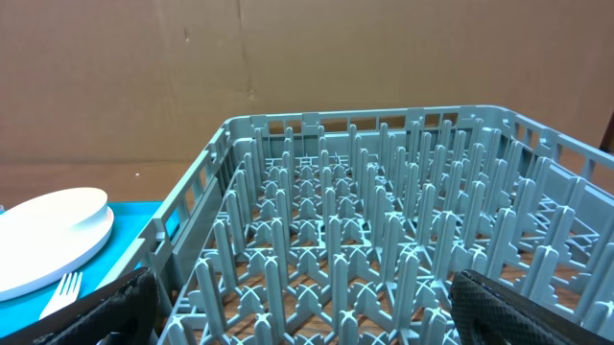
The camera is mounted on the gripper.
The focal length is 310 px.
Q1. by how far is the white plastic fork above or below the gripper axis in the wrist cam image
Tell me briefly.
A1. 0.180 m down in the wrist view.

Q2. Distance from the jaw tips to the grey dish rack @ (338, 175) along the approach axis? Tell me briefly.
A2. Close to 0.397 m.

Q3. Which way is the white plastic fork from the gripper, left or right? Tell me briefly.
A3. left

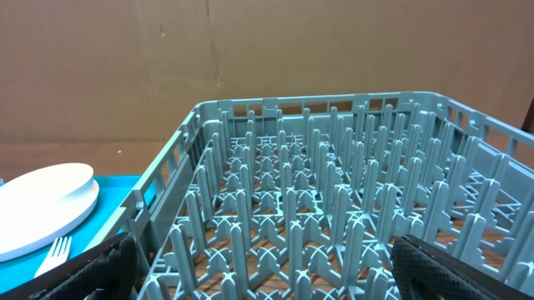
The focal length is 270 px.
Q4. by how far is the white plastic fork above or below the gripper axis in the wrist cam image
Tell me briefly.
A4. 0.180 m down in the wrist view.

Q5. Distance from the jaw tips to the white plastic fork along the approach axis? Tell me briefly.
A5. Close to 0.162 m.

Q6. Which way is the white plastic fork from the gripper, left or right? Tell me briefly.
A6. left

